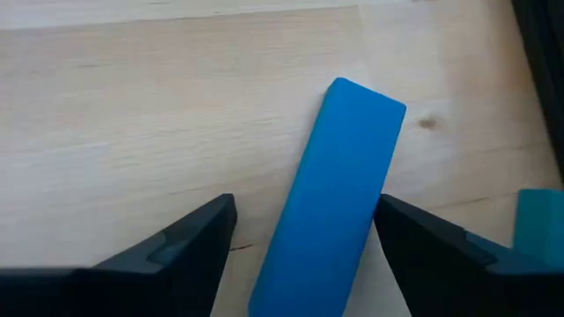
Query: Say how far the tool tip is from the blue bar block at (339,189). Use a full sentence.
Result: From the end effector fingertips to the blue bar block at (339,189) it is 0.015m.
